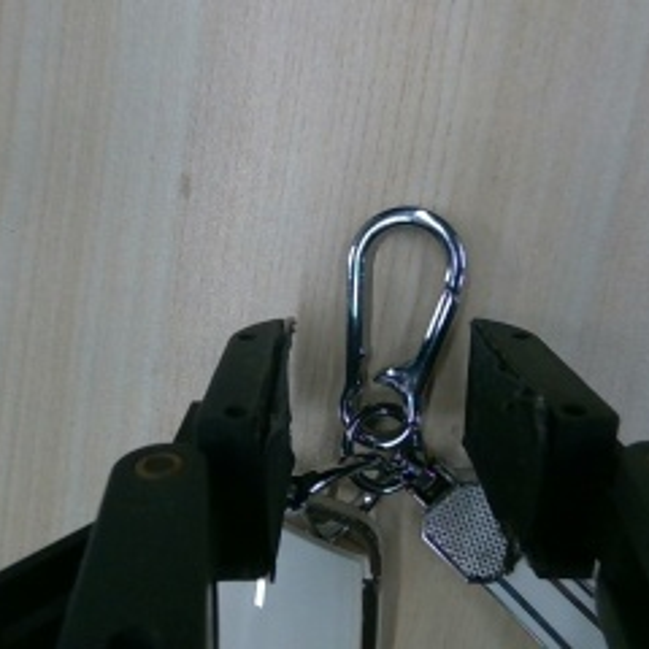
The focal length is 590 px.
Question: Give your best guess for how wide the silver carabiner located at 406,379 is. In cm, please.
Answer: 1.9 cm.

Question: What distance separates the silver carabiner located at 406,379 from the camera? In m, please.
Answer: 0.104 m.

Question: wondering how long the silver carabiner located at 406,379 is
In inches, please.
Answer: 1.7 in.

